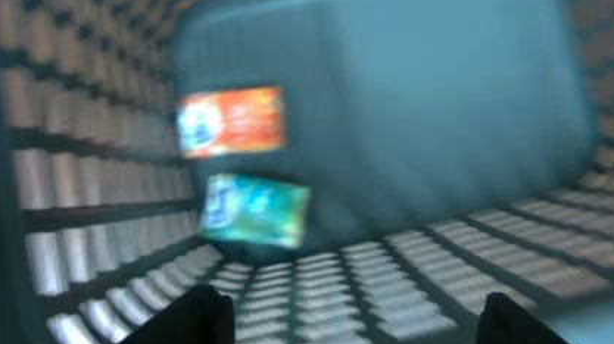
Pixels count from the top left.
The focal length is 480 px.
Please report the distance between the lens and point [214, 0]. -> About 0.411m
Please report the distance between the lens and point [184, 71]. -> About 0.415m
Please report the distance between the lens and point [576, 246]. -> About 0.250m
Please report the distance between the lens and point [8, 13]. -> About 0.221m
Please report the distance between the lens and point [542, 241]. -> About 0.275m
Please report the distance between the lens and point [457, 183]. -> About 0.411m
